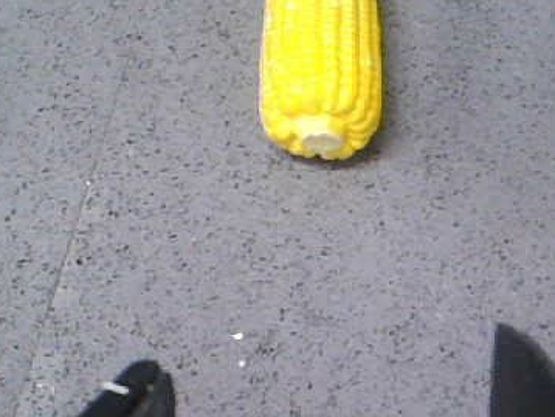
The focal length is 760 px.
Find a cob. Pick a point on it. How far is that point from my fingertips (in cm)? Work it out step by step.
Where the fingertips would meet: at (341, 411), depth: about 11.7 cm
Cob: at (321, 41), depth: about 30.8 cm
Forward = object depth - fingertip depth = 30.8 - 11.7 = 19.1 cm
Right of the fingertips: about -0.3 cm
Down from the fingertips: about -9.7 cm
Total distance = sqrt(forward^2 + right^2 + down^2) = sqrt(19.1^2 + (-0.3)^2 + (-9.7)^2) = 21.4 cm
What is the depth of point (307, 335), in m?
0.29
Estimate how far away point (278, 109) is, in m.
0.30
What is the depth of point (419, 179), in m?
0.33
